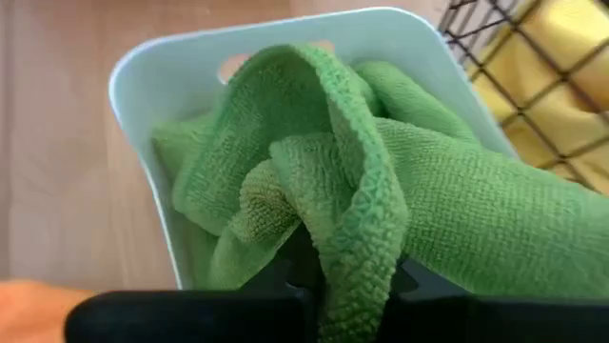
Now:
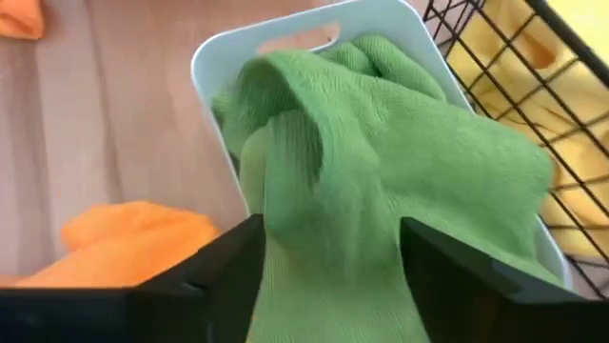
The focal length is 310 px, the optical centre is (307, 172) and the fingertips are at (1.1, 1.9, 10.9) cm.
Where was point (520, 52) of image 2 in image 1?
[583, 89]
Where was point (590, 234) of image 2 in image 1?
out of view
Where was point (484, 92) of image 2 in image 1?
[518, 138]
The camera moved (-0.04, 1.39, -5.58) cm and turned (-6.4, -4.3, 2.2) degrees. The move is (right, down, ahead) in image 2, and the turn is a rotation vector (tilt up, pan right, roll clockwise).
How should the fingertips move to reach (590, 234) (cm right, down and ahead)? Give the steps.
Same point in image 1: out of view, so can't triangulate
Depth by eye ≈ 19.8 cm
Right of the camera ≈ 18.4 cm
Down from the camera ≈ 4.0 cm
From the fingertips = (right, down, depth) - fingertips = (18.4, 4.0, 19.8) - (1.1, 1.9, 10.9) = (17.3, 2.1, 8.9) cm
Between the fingers? no
